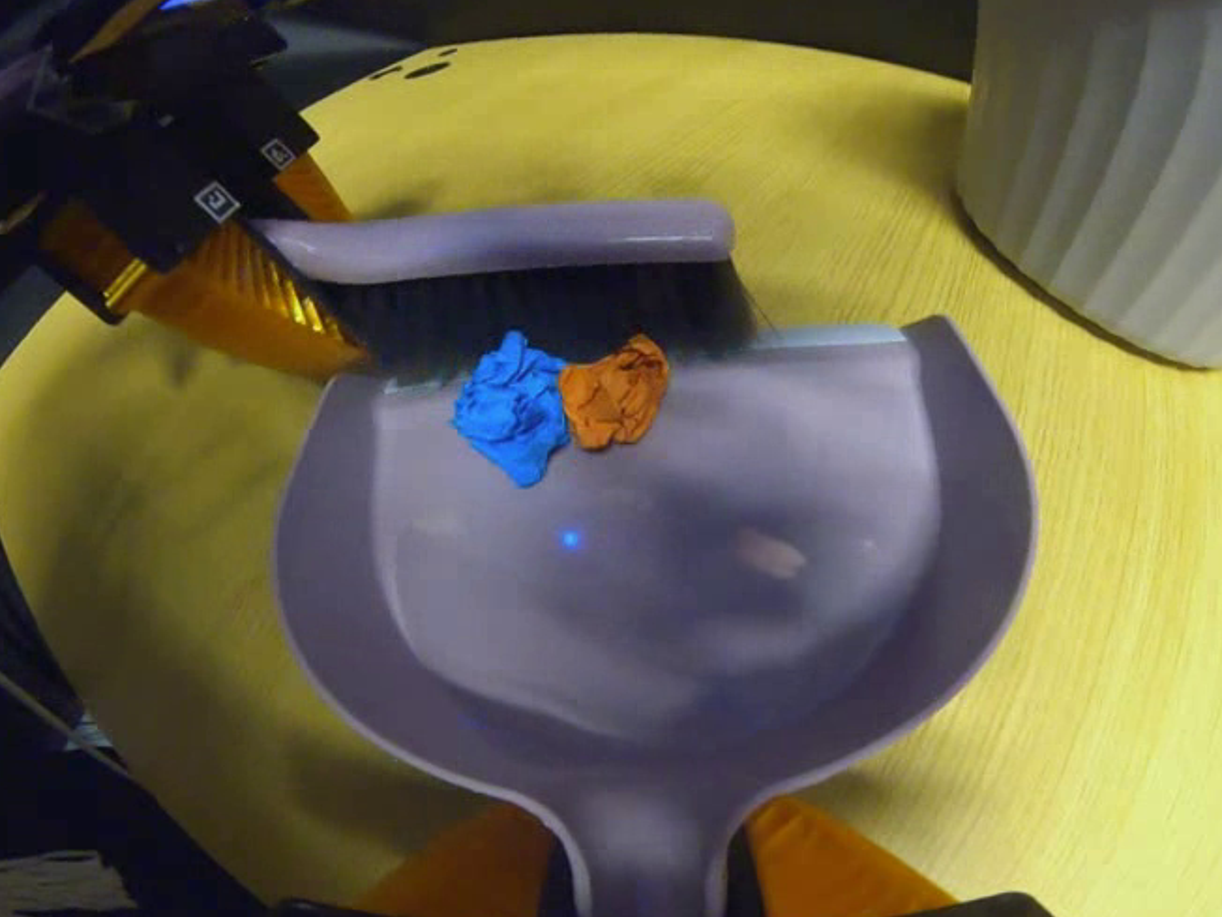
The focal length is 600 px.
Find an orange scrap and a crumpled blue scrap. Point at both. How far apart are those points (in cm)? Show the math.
Orange scrap: pixel (615, 389), depth ≈ 16.7 cm
Crumpled blue scrap: pixel (510, 405), depth ≈ 16.5 cm
Difference across the image ≈ 3.0 cm
Depth difference = 16.7 - 16.5 = 0.2 cm
Total distance = √(difference across the image² + depth difference²) = √(3.0² + 0.2²) = 3.0 cm
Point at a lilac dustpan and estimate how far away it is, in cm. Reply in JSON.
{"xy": [656, 580], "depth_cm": 15.6}
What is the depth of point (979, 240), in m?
0.20
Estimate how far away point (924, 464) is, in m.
0.15
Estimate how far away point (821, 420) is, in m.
0.17
